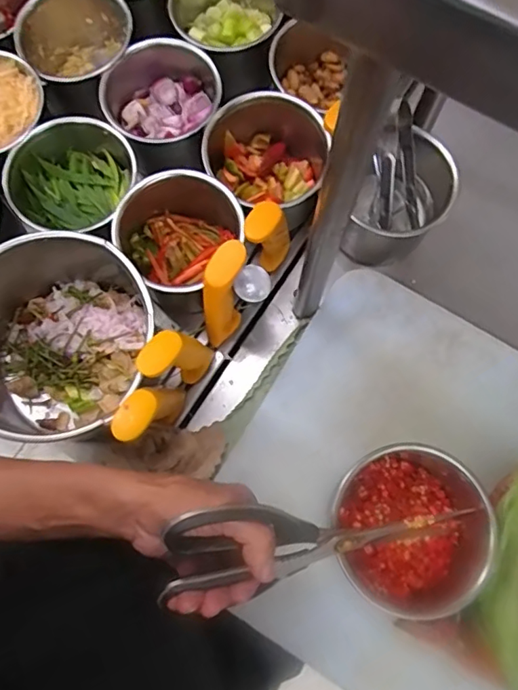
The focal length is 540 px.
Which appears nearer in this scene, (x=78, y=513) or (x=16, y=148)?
(x=78, y=513)

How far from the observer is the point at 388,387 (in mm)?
517

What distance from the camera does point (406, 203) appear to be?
1.820 ft

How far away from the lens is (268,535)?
0.343 m

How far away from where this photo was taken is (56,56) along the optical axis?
2.015 ft

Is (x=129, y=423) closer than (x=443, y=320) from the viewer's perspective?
Yes

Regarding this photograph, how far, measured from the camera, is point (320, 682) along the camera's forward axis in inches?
48.50

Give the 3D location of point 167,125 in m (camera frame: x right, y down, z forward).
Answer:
(-0.099, -0.238, 0.580)

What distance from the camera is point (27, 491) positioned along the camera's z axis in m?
0.367

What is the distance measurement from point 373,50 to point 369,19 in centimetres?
1.4

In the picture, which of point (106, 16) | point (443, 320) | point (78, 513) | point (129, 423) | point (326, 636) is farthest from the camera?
point (106, 16)

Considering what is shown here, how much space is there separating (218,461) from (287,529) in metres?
0.155

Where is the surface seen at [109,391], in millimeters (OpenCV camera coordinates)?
(-149, 46, 534)

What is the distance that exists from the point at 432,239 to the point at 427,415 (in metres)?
0.192

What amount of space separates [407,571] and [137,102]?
526 mm

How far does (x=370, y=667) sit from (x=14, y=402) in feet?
1.357

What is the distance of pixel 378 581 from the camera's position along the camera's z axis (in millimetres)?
437

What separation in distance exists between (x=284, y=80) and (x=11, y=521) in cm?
51.9

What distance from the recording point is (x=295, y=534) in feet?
1.194

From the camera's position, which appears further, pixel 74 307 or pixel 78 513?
pixel 74 307

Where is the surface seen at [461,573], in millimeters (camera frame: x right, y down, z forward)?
(167, 189, 442)

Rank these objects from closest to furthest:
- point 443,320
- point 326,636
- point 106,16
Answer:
1. point 326,636
2. point 443,320
3. point 106,16

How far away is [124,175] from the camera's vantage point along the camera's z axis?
558 mm
